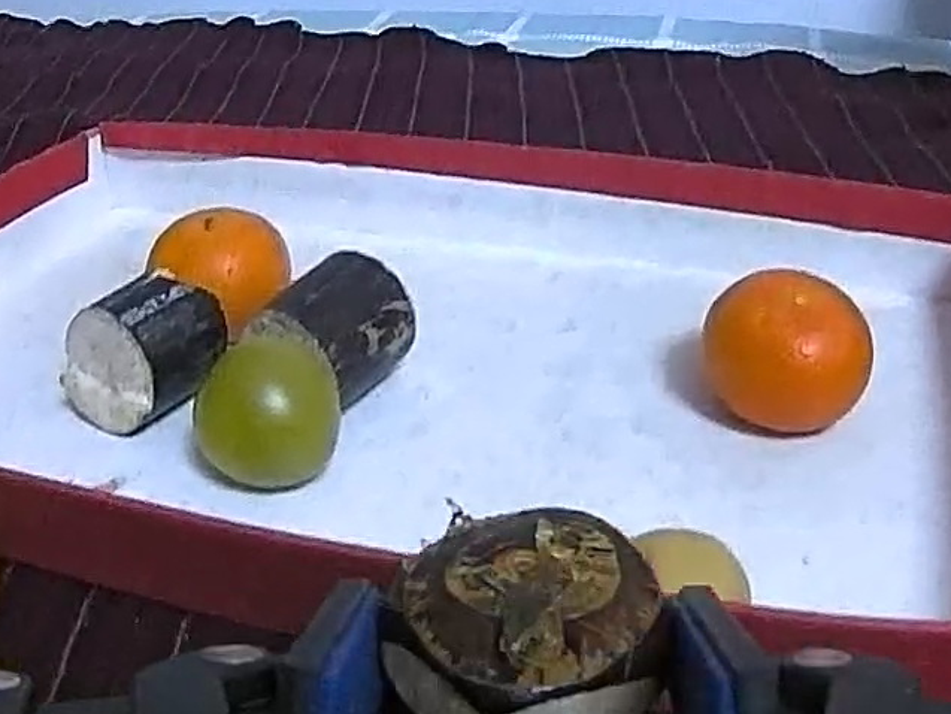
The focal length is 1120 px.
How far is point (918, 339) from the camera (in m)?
0.313
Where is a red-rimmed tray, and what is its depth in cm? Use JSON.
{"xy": [915, 531], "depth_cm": 23.9}
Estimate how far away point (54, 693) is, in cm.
19.6
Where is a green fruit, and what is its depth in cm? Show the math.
Location: (267, 402)
Edge pixels: (266, 336), (266, 489)
Apparent size = 489 - 336 = 153 px
Real size ≈ 3.5 cm
Distance = focal length · real size / apparent size = 1120 · 3.5 / 153 = 25.6 cm
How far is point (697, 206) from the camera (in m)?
0.344
